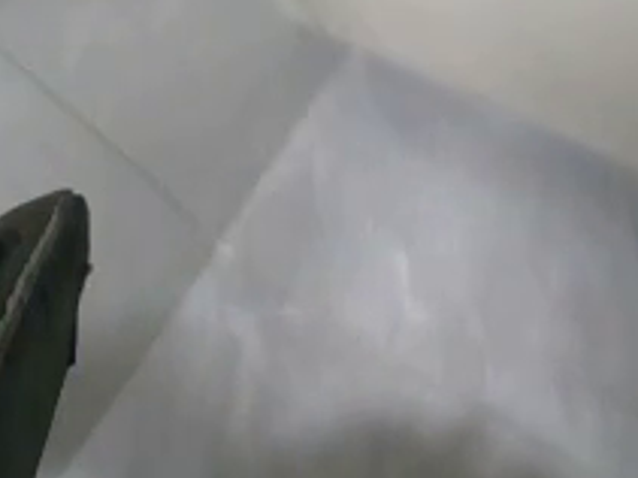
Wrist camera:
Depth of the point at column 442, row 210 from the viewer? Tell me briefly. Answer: Depth: 0.928 meters.
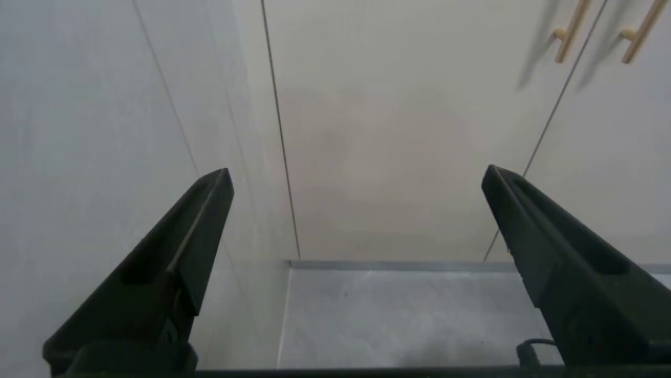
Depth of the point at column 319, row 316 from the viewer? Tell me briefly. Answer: Depth: 0.741 meters.
